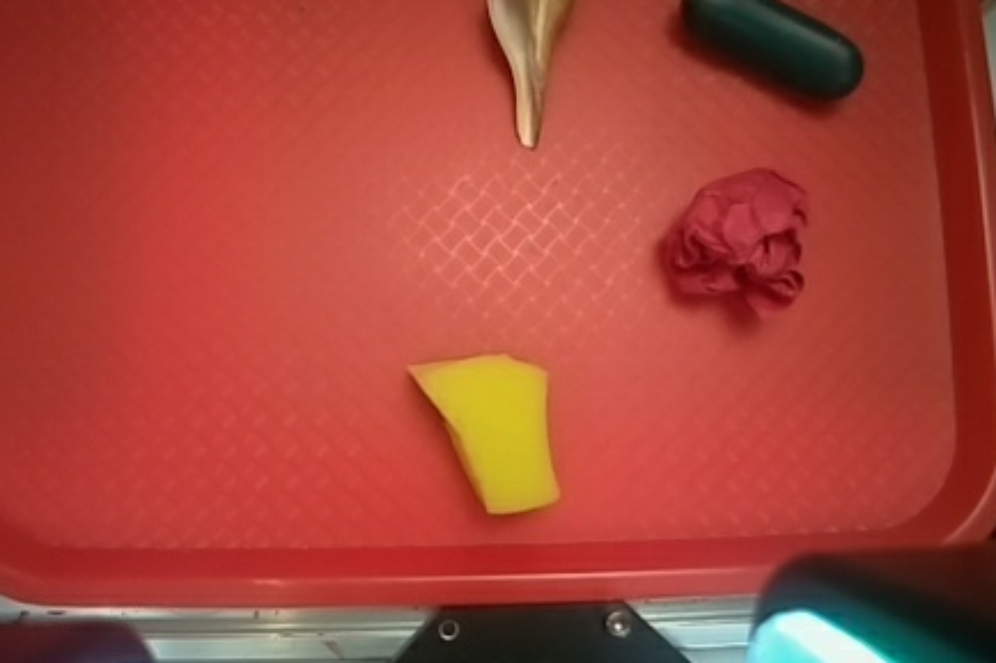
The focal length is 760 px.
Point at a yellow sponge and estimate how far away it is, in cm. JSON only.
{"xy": [492, 430], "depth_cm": 25.3}
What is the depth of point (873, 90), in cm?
29.8
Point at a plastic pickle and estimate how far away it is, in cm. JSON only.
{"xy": [772, 37], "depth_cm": 27.9}
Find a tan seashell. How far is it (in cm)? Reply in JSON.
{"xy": [533, 12], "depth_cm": 27.5}
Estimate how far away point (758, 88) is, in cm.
29.8
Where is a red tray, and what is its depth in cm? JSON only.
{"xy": [189, 379], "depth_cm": 29.1}
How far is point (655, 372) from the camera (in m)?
0.290
